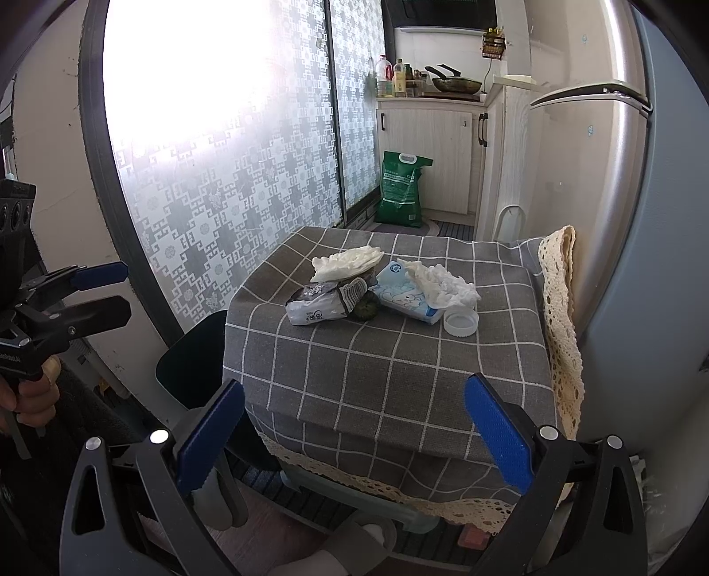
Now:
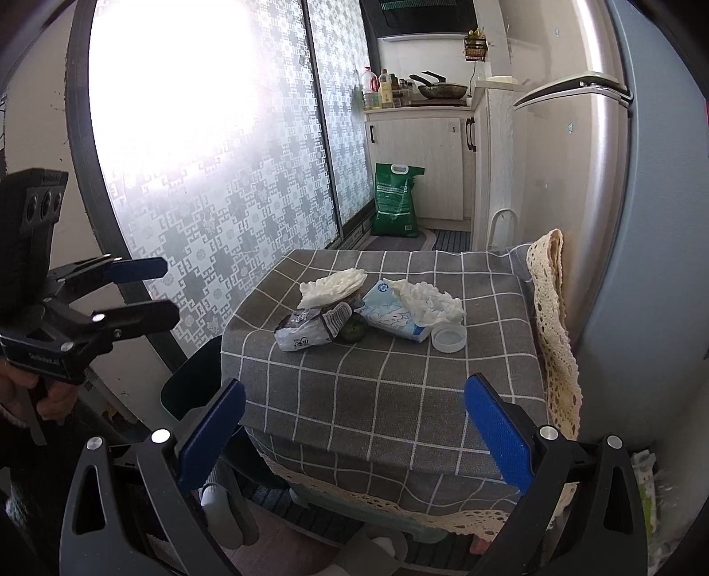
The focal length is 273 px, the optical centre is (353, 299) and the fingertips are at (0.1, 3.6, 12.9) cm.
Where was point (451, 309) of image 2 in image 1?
[466, 293]
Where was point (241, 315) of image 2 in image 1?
[249, 287]
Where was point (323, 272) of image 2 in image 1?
[334, 250]
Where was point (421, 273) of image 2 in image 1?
[433, 258]
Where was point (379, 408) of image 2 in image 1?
[390, 387]
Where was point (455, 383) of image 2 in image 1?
[468, 366]
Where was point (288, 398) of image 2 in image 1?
[295, 373]
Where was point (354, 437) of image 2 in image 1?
[362, 417]
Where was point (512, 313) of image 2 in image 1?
[522, 303]
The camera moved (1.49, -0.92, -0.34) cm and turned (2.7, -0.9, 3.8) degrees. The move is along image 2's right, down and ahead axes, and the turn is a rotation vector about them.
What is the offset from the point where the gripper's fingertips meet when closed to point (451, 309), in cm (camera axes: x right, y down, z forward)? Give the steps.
Same point in image 1: (466, 293)
Lens distortion: too large to triangulate
Depth by eye ≈ 20.1 cm
Right of the camera ≈ 7.5 cm
Down from the camera ≈ 0.8 cm
Offset = (right, down, depth) - fingertips = (7.5, 0.8, 20.1) - (0.1, 3.6, 12.9) = (7.4, -2.8, 7.2) cm
Is that point where the fingertips would close? no
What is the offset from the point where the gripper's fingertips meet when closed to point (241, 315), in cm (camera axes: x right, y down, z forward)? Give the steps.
Same point in image 1: (249, 287)
Lens distortion: too large to triangulate
Depth by eye ≈ 26.0 cm
Right of the camera ≈ -11.4 cm
Down from the camera ≈ 1.6 cm
Offset = (right, down, depth) - fingertips = (-11.4, 1.6, 26.0) - (0.1, 3.6, 12.9) = (-11.5, -2.0, 13.1) cm
Is that point where the fingertips would close? no
